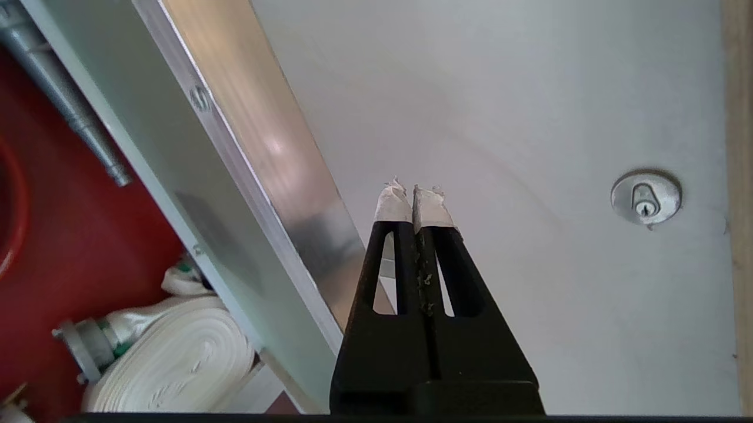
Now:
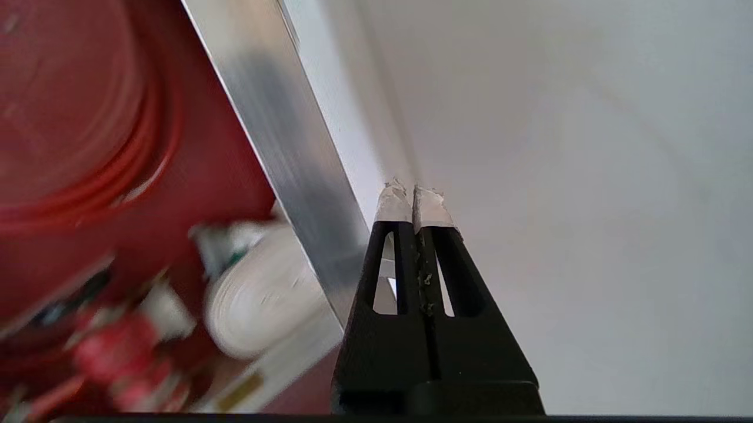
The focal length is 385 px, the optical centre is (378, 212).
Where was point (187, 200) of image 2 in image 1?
[48, 295]
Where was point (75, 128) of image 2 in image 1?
out of view
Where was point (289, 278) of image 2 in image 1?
[188, 362]
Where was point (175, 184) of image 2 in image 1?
[30, 280]
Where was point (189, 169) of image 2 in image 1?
[49, 260]
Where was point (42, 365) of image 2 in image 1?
out of view
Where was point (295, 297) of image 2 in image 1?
[198, 382]
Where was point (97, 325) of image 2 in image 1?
out of view
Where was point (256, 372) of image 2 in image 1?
out of view
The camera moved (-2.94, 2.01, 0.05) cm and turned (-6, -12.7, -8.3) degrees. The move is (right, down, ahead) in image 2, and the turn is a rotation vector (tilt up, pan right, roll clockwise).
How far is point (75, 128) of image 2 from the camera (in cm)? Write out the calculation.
In image 1: out of view, so can't triangulate
Estimated depth: about 50.3 cm
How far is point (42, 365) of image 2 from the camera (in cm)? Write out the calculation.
In image 1: out of view, so can't triangulate
Estimated depth: about 59.8 cm
